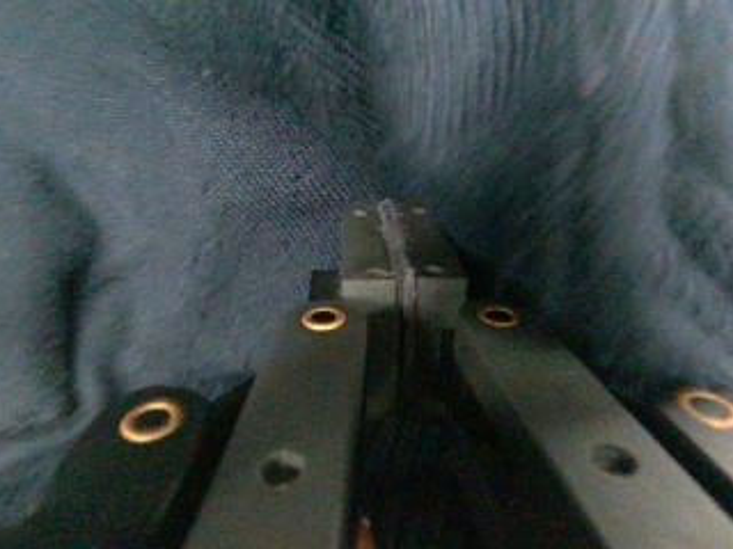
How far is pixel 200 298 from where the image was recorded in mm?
130

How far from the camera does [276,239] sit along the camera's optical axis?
0.125m

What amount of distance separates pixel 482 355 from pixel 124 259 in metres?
0.105

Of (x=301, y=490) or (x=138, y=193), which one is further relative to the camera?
(x=138, y=193)

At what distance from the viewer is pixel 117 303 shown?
0.451 feet

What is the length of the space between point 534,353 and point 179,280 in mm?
94

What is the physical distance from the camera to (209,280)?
0.421ft

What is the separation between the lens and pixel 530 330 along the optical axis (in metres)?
0.076

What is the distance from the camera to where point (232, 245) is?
0.125 meters

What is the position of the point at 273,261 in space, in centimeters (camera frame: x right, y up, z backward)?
(-2.4, 0.3, -12.7)

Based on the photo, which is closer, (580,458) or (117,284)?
(580,458)

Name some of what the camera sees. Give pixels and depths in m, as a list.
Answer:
- dark cloth (216, 207): 0.122 m

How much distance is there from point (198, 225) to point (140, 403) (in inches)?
2.74

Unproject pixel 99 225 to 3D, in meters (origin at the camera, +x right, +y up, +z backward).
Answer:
(-0.071, 0.013, -0.130)

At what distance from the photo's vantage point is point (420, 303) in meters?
0.084

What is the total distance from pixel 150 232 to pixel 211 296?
23 millimetres

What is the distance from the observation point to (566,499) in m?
0.050

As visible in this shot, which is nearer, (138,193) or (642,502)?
(642,502)
